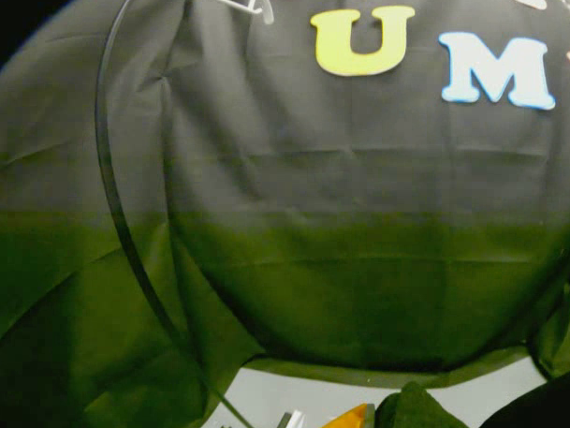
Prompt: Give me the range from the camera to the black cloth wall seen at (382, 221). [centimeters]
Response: ~77.3 centimetres

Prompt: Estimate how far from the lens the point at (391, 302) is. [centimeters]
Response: ~80.8 centimetres

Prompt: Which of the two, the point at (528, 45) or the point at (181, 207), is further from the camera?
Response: the point at (181, 207)

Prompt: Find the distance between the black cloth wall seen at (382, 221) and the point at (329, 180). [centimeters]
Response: ~19.1 centimetres

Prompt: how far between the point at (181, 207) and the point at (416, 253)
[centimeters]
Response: ~75.3 centimetres

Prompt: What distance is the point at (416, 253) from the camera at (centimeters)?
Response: ~75.3 centimetres

